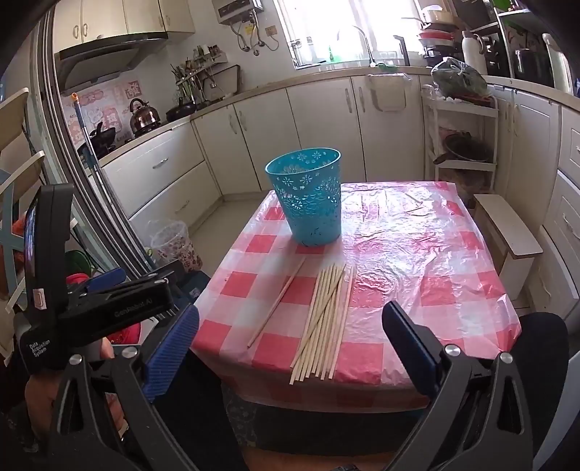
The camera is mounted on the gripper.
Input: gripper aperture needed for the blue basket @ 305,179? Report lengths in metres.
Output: 0.110 metres
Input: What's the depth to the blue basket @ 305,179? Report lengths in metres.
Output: 0.332 metres
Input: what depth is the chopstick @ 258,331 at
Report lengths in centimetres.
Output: 30.2 centimetres
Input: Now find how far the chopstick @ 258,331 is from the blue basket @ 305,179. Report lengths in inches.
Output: 9.3 inches
